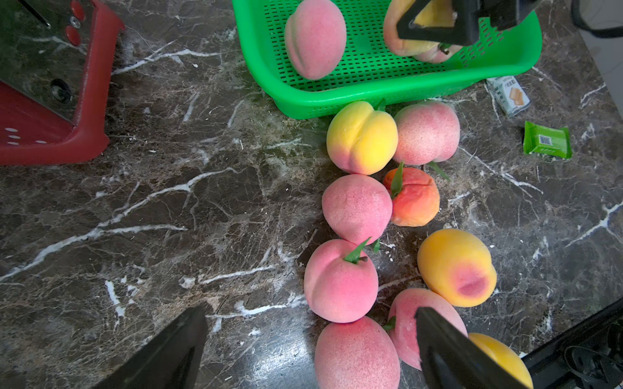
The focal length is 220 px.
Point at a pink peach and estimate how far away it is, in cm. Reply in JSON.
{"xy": [355, 359], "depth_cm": 19.8}
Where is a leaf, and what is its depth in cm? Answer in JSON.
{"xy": [397, 182], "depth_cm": 25.5}
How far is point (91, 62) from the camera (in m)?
0.228
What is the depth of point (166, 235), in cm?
25.0
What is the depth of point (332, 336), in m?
0.218
